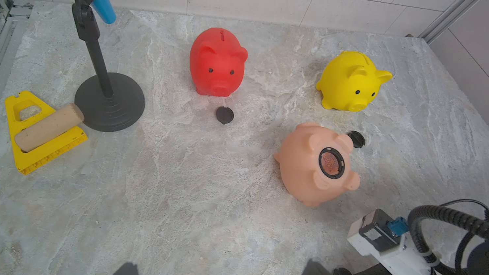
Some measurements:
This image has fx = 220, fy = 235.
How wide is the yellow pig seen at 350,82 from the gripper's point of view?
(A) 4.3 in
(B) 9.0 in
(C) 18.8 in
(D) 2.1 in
A
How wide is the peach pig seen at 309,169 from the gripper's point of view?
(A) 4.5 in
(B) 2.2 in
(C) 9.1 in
A
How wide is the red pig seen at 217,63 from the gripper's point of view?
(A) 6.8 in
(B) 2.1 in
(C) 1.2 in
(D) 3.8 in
D
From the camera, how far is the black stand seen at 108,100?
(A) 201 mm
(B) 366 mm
B
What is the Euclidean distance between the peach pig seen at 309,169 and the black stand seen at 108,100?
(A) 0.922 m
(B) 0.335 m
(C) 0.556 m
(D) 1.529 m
B
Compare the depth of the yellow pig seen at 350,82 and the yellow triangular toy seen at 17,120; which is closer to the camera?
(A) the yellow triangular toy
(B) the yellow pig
A
